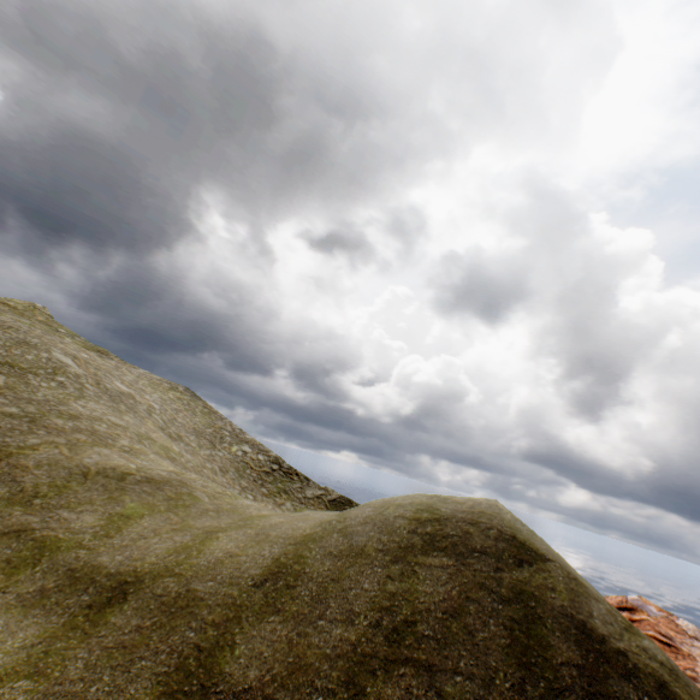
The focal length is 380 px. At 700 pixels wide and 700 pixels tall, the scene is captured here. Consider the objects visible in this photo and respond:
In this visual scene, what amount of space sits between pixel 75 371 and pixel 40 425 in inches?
398

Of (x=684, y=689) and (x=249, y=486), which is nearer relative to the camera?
(x=684, y=689)

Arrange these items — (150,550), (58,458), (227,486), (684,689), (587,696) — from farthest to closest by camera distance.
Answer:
(227,486) > (58,458) > (150,550) > (684,689) > (587,696)

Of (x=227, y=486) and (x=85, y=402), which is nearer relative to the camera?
(x=85, y=402)

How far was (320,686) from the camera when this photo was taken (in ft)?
24.5

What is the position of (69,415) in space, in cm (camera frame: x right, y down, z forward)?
(-1417, 333, 1988)

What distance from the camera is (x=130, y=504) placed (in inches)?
539

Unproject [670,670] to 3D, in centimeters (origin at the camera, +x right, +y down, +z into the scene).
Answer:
(764, 763, 914)

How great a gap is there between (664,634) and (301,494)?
26.2m

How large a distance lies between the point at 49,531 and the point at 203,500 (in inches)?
204

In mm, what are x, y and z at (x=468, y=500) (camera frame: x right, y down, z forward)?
(4397, 5586, 14232)

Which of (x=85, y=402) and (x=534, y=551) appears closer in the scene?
(x=534, y=551)

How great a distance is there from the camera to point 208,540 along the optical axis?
39.0 feet

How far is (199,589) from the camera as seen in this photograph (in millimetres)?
9532

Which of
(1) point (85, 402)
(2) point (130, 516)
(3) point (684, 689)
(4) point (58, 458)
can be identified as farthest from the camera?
(1) point (85, 402)

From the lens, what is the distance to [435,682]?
7.61 m

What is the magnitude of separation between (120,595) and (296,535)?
4632 mm

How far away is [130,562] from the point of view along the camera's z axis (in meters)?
10.6

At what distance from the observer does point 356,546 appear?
1123 cm

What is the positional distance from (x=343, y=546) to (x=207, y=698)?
4796 millimetres

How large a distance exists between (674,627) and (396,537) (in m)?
23.8

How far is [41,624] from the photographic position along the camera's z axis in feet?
28.1

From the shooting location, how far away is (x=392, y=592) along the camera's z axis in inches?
377
